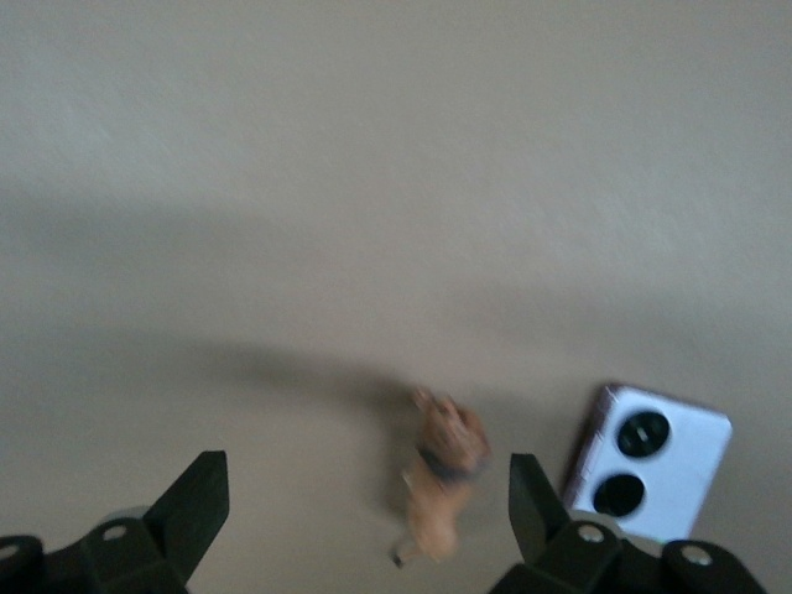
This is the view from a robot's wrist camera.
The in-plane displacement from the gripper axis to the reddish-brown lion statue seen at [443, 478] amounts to 32 millimetres right and 30 millimetres down.
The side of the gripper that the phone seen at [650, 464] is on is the right.
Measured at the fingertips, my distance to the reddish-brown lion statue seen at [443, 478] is 80 millimetres.
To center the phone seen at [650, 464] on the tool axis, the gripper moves 155 millimetres right and 41 millimetres down.
